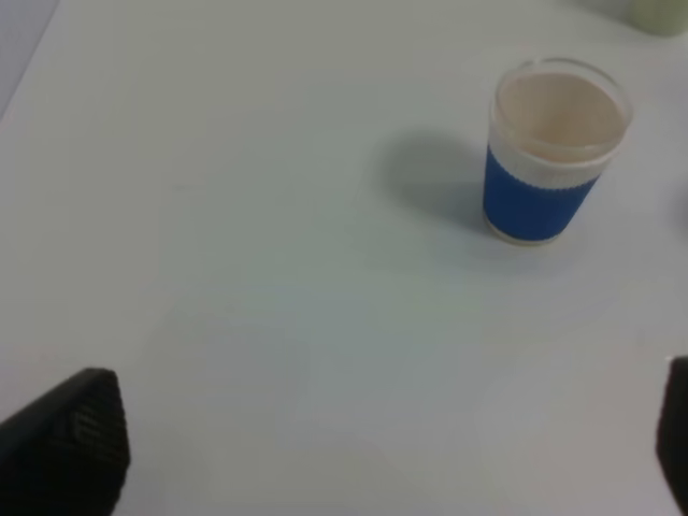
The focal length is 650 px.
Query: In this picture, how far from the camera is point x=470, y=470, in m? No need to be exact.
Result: It's 0.31 meters away.
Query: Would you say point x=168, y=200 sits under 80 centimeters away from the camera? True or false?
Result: true
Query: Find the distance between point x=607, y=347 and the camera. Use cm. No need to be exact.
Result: Around 36 centimeters.
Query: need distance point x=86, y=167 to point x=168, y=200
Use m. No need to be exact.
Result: Estimated: 0.06 meters.
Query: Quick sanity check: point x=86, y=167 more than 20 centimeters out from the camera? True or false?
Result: true
